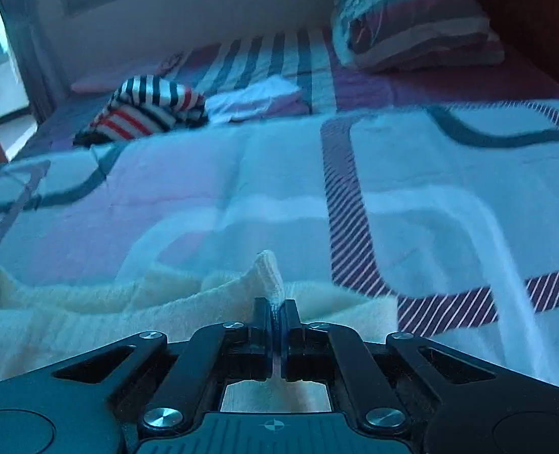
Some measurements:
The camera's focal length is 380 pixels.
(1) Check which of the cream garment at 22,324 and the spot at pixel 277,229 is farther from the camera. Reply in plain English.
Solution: In this photo, of the cream garment at 22,324 and the spot at pixel 277,229, the more distant one is the spot at pixel 277,229.
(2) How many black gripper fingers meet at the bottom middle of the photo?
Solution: Two
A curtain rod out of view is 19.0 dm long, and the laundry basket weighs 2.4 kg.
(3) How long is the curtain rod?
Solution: The curtain rod is 19.0 dm long.
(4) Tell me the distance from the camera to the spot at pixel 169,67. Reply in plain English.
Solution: The spot at pixel 169,67 appears at a camera distance of 4.9 ft.
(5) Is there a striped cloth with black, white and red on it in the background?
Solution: Yes
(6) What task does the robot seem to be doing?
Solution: It seems to be handling or folding a cream cloth on a bed.
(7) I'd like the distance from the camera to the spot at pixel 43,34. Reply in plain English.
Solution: The spot at pixel 43,34 is at a depth of 5.1 ft.
